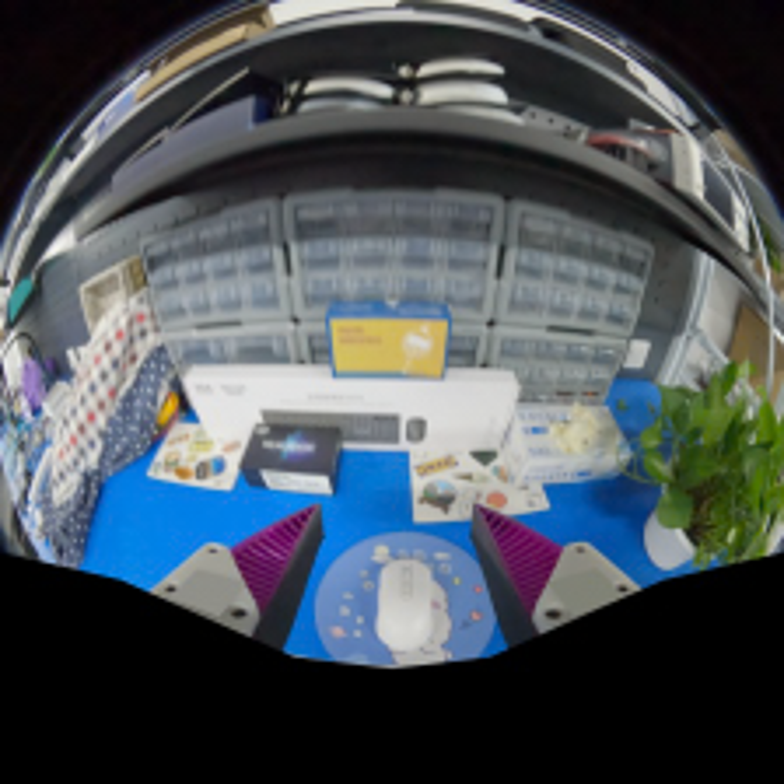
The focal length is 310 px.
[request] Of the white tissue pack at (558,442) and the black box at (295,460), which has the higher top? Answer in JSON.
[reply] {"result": "white tissue pack"}
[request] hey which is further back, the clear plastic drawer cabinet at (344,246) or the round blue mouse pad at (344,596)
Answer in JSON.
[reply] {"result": "clear plastic drawer cabinet"}
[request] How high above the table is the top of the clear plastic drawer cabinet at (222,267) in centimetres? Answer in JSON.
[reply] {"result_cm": 36.9}
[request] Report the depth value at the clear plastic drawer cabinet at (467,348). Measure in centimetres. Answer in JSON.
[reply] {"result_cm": 45.1}
